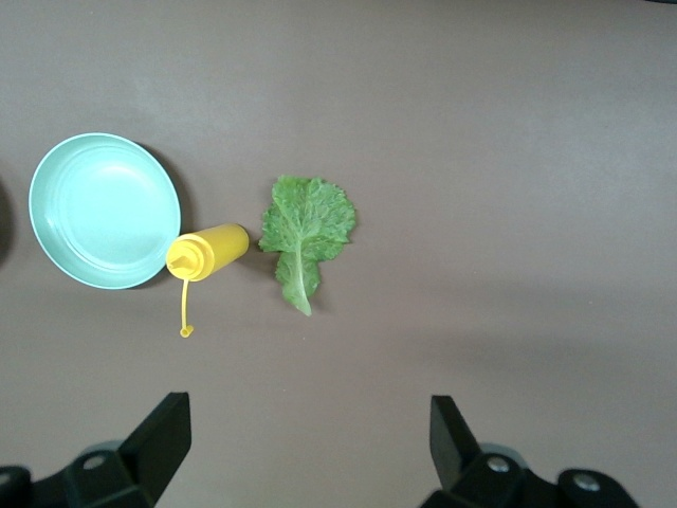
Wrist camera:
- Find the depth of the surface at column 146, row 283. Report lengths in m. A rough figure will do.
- approximately 0.56 m
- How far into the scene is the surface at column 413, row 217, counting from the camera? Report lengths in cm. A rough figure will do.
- approximately 52 cm
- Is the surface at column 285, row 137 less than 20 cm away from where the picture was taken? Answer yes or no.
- no
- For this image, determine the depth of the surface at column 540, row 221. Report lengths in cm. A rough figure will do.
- approximately 51 cm
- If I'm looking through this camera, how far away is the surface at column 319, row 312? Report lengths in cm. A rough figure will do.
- approximately 55 cm
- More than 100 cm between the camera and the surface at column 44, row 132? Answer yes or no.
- no
